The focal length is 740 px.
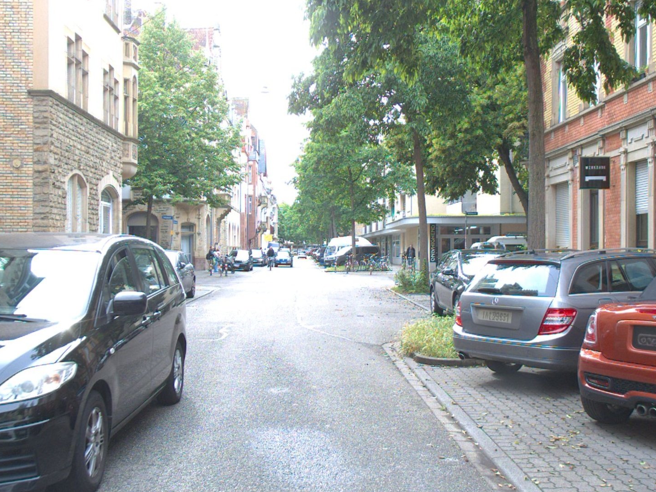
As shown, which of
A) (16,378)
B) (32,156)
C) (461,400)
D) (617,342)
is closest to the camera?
(16,378)

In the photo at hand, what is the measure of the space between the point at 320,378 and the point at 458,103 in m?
17.3

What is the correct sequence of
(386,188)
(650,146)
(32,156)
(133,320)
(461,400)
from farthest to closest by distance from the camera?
(386,188) → (32,156) → (650,146) → (461,400) → (133,320)

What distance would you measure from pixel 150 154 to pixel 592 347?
3483cm

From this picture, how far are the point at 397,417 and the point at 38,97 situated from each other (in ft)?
54.1

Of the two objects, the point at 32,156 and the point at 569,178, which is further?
the point at 569,178

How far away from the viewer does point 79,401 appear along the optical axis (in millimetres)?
4304

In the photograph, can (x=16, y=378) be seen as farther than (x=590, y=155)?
No

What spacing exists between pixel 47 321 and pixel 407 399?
391cm

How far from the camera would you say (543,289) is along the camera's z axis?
7.68 meters

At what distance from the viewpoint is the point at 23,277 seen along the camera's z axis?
21.6ft

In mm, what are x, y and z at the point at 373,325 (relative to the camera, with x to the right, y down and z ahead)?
(892, 1484, 14542)

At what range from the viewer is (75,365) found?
176 inches

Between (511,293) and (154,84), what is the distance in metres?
33.0

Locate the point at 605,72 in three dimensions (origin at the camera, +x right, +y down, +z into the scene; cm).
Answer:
(527, -314, 1401)

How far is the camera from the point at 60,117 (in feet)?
67.7

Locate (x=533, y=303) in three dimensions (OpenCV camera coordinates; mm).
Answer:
(2127, 562, 7643)

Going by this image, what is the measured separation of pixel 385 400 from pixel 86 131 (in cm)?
1833

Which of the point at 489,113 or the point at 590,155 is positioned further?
the point at 489,113

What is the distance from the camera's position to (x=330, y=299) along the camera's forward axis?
70.7 feet

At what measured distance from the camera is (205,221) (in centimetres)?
5148

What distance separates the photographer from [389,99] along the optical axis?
83.0 ft

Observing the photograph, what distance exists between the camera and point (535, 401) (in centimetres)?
730
